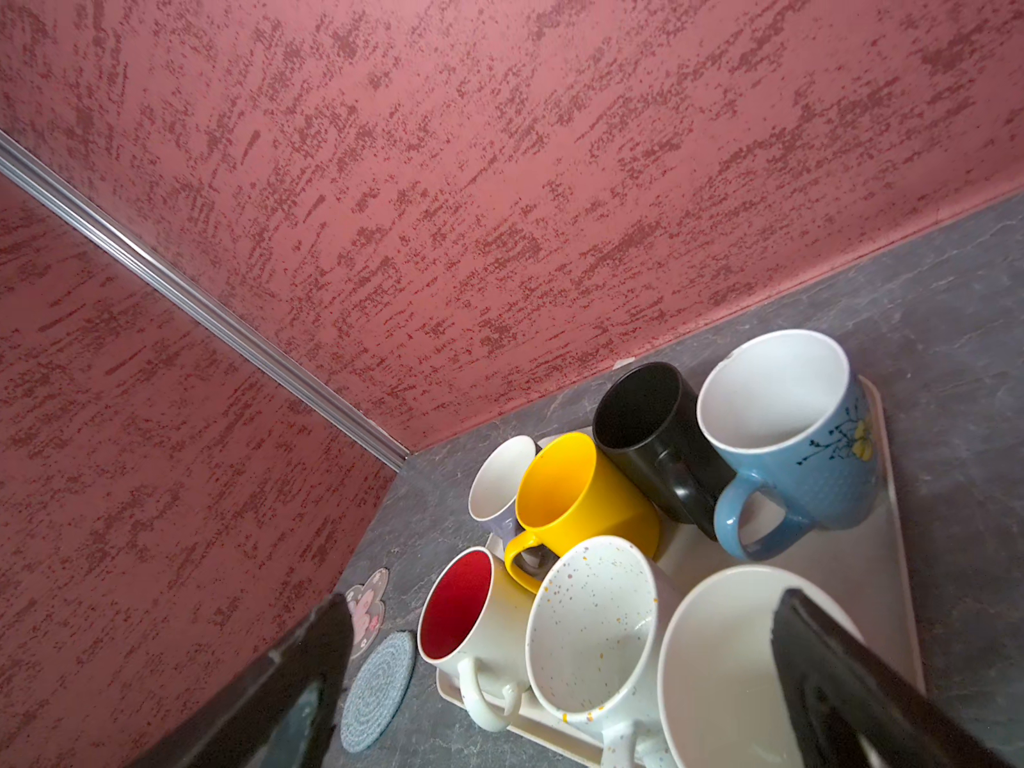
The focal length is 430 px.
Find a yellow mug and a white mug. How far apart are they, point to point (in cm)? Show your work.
Yellow mug: at (579, 502), depth ≈ 29.6 cm
White mug: at (494, 612), depth ≈ 31.9 cm
Offset across the image ≈ 10.3 cm
Depth offset = 31.9 − 29.6 = 2.3 cm
Distance = √(offset across the image² + depth offset²) = √(10.3² + 2.3²) = 10.6 cm
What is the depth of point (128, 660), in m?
0.571
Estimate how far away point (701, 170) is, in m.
0.414
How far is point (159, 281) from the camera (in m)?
0.707
